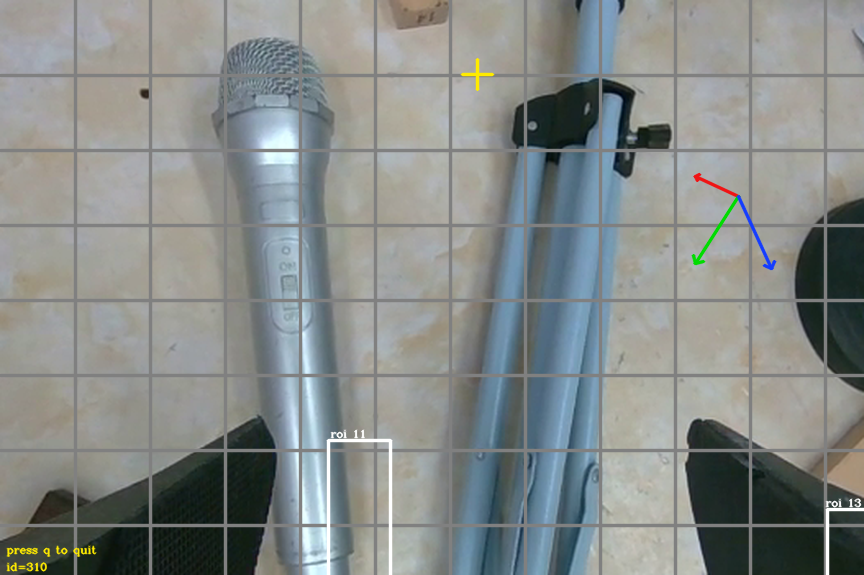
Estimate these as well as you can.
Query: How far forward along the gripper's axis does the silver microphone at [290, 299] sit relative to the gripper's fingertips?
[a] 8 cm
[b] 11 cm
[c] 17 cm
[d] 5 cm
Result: [b] 11 cm
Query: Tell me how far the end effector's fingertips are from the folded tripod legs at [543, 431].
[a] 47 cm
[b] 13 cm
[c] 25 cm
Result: [b] 13 cm
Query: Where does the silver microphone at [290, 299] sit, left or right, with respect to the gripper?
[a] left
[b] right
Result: [a] left
